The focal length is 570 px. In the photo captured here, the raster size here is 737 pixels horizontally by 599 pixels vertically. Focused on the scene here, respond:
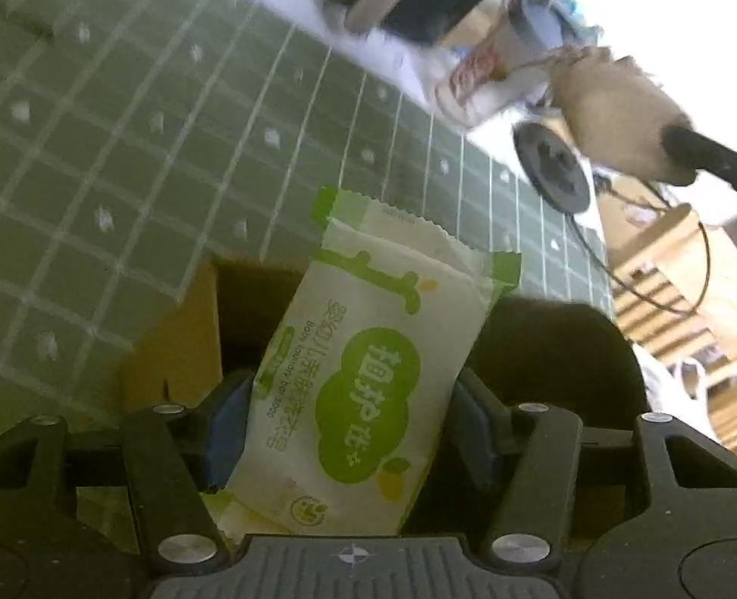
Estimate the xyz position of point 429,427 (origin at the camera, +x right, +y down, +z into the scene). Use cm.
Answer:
(1.4, 2.9, 12.4)

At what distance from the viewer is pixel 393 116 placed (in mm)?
581

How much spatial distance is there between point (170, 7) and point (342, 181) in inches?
9.18

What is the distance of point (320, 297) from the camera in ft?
0.425

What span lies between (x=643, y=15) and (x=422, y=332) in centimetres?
101.8

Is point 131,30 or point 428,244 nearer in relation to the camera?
point 428,244

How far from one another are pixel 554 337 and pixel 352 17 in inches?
15.43

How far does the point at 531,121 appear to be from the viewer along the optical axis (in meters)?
0.750

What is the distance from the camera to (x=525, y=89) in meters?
0.573

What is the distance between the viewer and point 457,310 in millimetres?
126

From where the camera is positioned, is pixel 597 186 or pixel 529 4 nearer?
pixel 529 4

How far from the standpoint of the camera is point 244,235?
41.7cm

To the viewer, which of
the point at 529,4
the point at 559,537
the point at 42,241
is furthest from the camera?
the point at 529,4

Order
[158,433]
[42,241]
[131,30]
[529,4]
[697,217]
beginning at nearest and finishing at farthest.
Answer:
[158,433] < [42,241] < [131,30] < [529,4] < [697,217]

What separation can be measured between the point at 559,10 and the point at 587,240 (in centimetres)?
34.2

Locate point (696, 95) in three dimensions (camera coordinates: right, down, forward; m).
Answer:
(0.676, -0.401, 0.954)

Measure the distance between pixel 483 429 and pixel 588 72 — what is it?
27.7cm

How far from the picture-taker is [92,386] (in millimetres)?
311

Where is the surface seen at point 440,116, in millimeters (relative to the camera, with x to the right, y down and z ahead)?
(86, -215, 637)

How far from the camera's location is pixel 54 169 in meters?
0.338

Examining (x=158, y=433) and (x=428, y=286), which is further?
(x=428, y=286)

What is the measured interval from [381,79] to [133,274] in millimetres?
375

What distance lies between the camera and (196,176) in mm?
407
